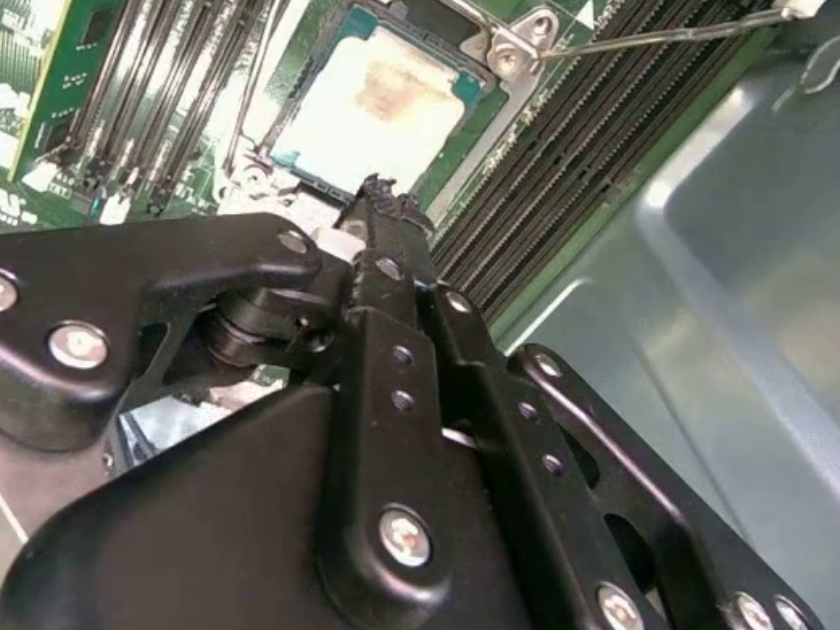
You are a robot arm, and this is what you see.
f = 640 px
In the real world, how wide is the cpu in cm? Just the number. 4.3
